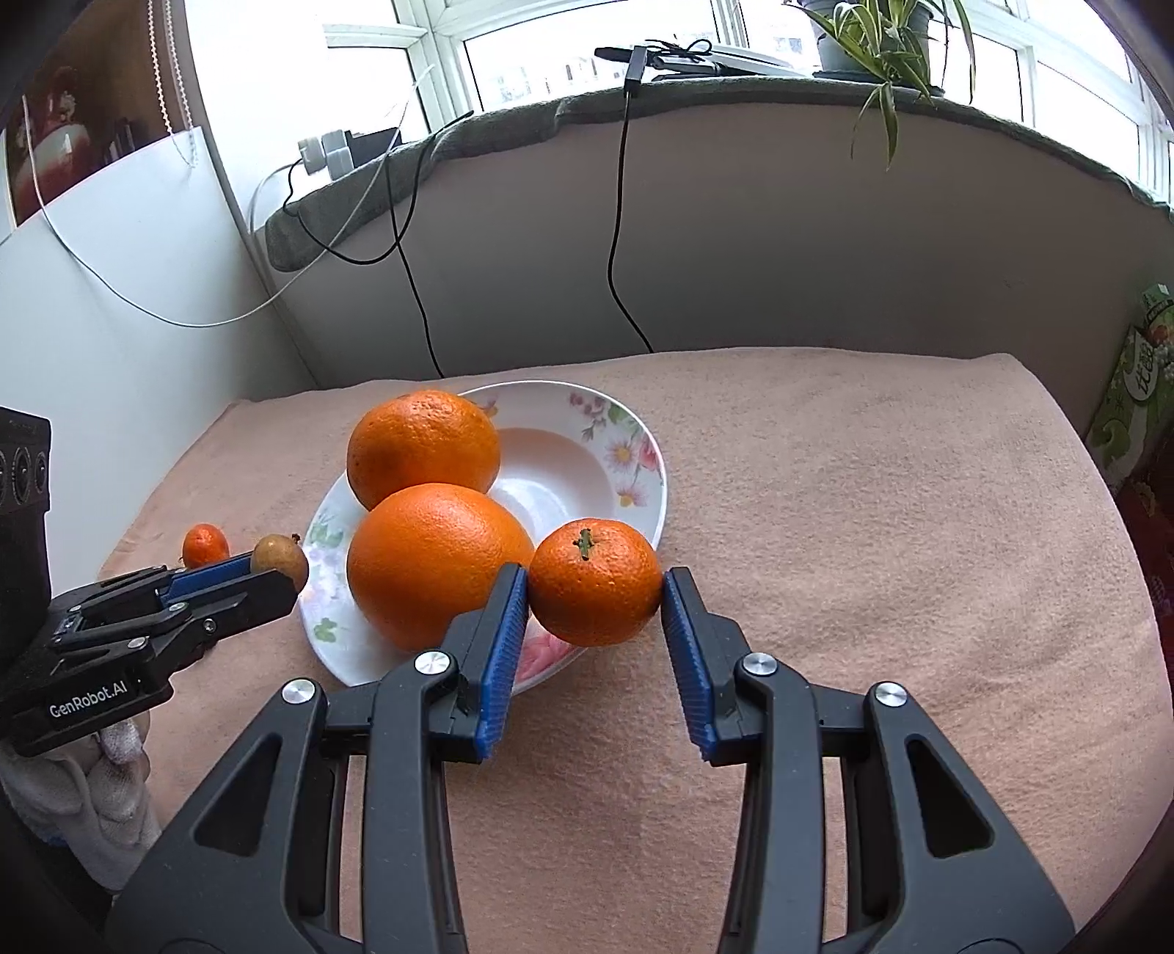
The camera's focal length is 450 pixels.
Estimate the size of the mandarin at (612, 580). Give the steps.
Actual size ≈ 3.5 cm
Endpoints: (529, 586), (662, 577)
Size in pixels = √((662 - 529)² + (586 - 577)²) = 133 px
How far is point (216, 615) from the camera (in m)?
0.106
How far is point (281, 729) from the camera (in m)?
0.052
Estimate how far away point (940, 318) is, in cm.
34.2
